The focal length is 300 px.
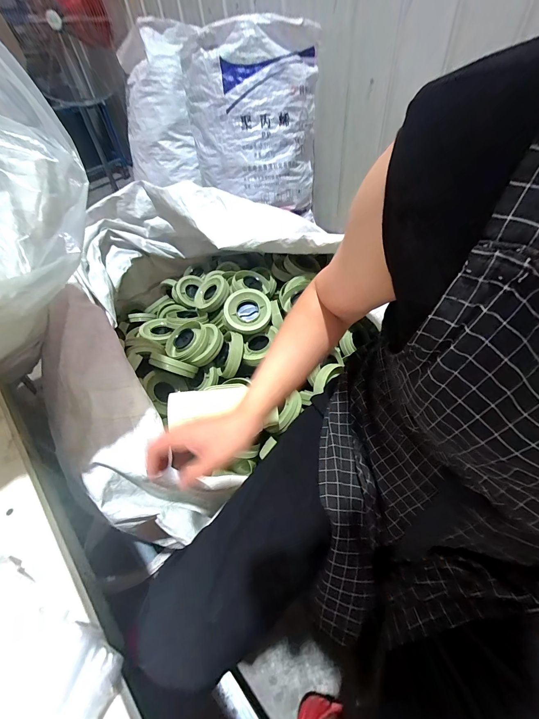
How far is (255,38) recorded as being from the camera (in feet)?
3.975

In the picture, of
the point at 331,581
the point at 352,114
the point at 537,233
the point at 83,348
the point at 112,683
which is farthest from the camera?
the point at 352,114

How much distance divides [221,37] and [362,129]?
0.735 meters

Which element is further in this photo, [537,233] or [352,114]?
[352,114]

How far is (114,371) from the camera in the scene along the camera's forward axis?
67.4 centimetres

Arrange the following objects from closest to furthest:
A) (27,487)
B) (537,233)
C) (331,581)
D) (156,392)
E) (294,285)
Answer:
(537,233)
(331,581)
(27,487)
(156,392)
(294,285)

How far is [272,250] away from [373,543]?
0.882m

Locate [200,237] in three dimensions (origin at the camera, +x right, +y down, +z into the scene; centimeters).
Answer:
(-31.0, -54.8, 133.7)

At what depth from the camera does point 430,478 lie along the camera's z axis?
33.1 centimetres

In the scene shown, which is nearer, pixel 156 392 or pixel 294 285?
pixel 156 392

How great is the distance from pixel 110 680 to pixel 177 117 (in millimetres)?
2445

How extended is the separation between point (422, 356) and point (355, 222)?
0.454 feet

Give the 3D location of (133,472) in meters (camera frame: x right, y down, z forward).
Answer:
(-0.246, 0.205, 0.538)

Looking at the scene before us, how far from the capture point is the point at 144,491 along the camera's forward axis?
0.593m

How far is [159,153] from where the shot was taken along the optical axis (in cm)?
197.2

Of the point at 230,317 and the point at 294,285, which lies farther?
the point at 294,285

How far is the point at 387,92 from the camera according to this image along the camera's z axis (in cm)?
140.1

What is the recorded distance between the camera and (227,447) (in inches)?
14.79

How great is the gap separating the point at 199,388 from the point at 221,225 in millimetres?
665

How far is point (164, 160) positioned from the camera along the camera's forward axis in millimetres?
1978

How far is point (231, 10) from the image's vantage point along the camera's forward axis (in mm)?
1412

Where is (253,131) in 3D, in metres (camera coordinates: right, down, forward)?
(-0.078, -1.091, 1.421)

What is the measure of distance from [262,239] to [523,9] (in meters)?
1.138
